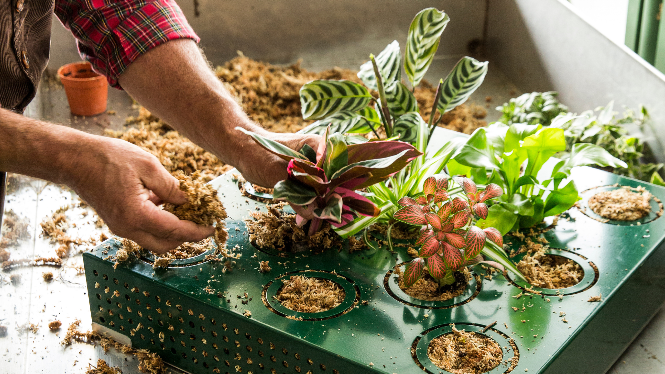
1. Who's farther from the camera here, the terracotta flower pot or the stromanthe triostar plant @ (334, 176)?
the terracotta flower pot
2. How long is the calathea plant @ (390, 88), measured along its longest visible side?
about 10.1 inches
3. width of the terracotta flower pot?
about 3.4 inches
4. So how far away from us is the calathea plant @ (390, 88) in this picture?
about 42.7 inches
